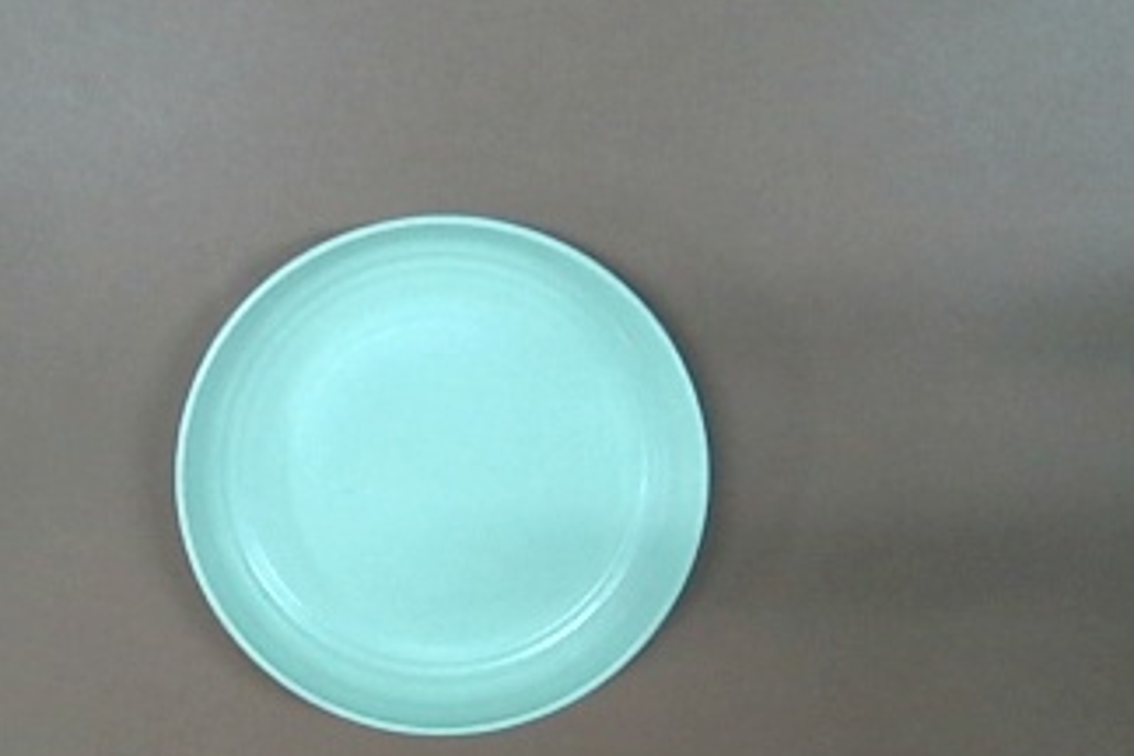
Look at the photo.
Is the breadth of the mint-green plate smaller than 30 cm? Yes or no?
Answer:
yes
